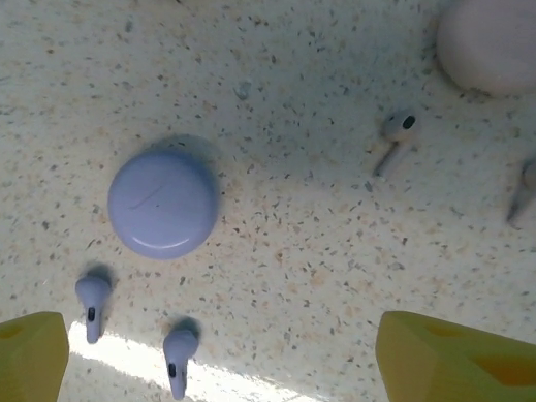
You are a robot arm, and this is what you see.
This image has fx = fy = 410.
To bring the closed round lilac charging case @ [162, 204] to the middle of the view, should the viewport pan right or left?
left
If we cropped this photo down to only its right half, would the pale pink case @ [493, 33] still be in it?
yes
